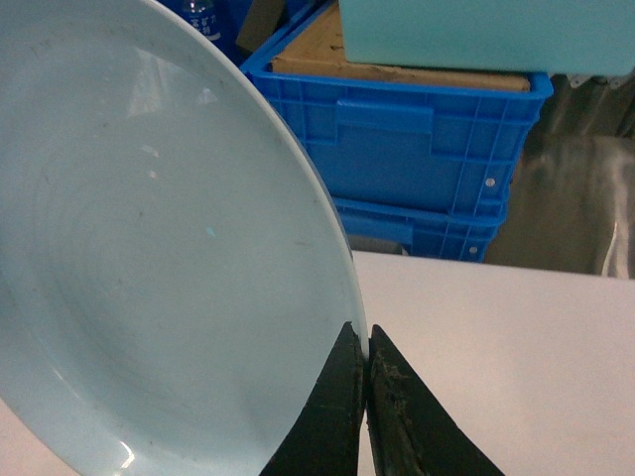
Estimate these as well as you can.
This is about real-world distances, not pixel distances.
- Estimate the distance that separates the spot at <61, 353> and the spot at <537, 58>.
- 482 mm.
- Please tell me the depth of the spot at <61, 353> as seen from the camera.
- 167 mm.
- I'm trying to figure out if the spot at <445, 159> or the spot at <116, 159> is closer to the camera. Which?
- The spot at <116, 159>.
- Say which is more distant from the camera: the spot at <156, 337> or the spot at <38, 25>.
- The spot at <156, 337>.
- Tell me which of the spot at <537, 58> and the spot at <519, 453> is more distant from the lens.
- The spot at <537, 58>.
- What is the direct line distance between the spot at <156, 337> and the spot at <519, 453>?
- 343 mm.
